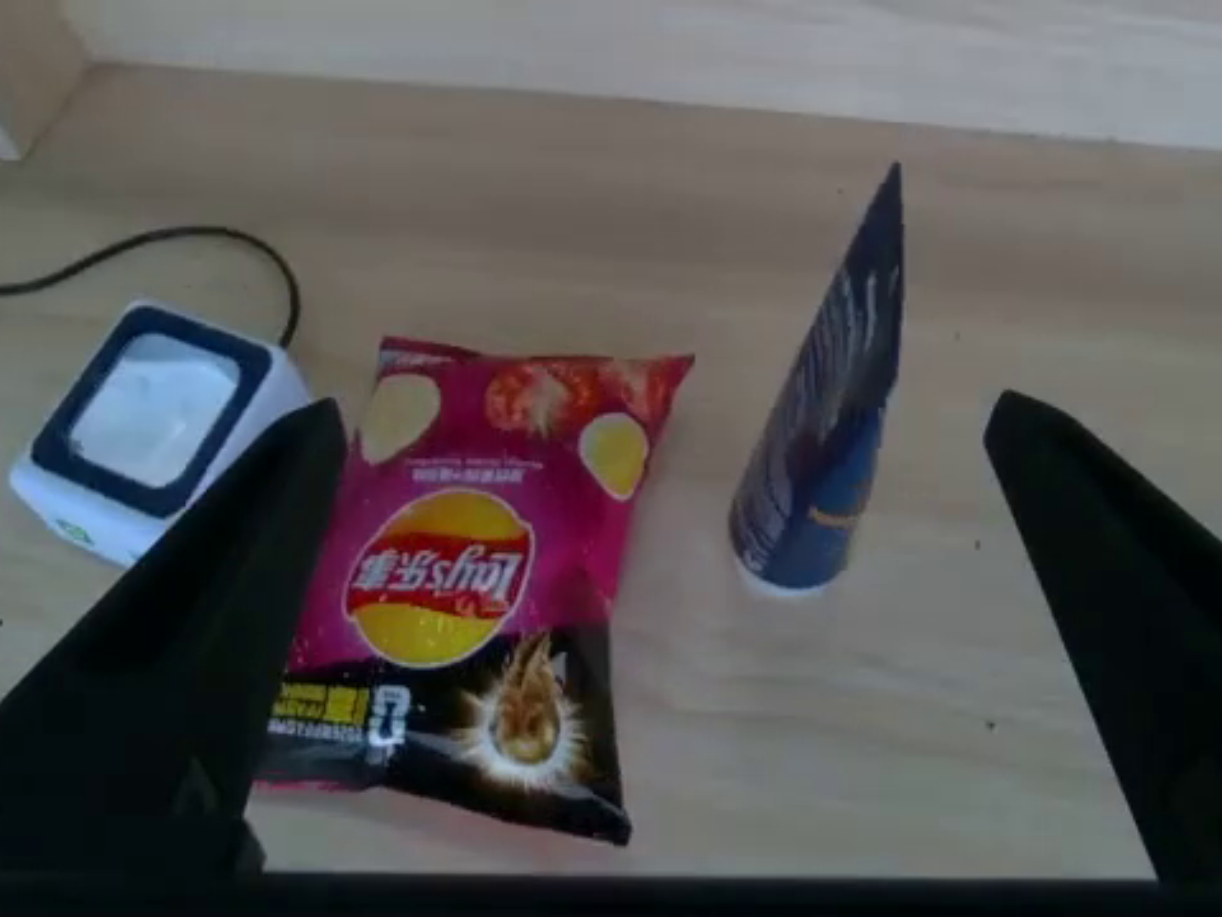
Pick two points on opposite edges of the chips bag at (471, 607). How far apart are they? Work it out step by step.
True size ≈ 20.0 cm
Edges: (446, 802), (504, 357)
Size in pixels = √((504 - 446)² + (802 - 357)²) = 449 px
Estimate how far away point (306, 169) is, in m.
0.552
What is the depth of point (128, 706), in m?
0.071
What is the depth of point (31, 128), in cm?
56.7
